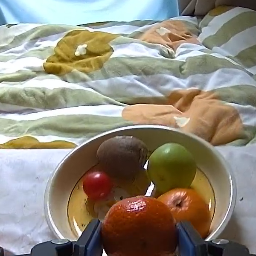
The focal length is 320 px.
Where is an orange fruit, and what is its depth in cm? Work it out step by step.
Location: (186, 210)
Opposite edges: (173, 189), (209, 232)
Span in the image = √((209 − 173)² + (232 − 189)²) = 56 px
Real span ≈ 5.2 cm
Distance = focal length × real span / span in the image = 320 × 5.2 / 56 = 29.7 cm
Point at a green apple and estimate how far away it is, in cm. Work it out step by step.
Location: (171, 166)
Opposite edges: (146, 173), (195, 160)
Span in the image = √((195 − 146)² + (173 − 160)²) = 51 px
Real span ≈ 5.3 cm
Distance = focal length × real span / span in the image = 320 × 5.3 / 51 = 33.3 cm
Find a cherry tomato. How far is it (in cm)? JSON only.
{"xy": [97, 184], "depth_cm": 34.2}
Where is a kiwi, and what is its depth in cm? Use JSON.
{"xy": [123, 157], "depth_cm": 35.4}
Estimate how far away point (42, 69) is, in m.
1.002
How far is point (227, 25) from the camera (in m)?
1.045
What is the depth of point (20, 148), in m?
0.738
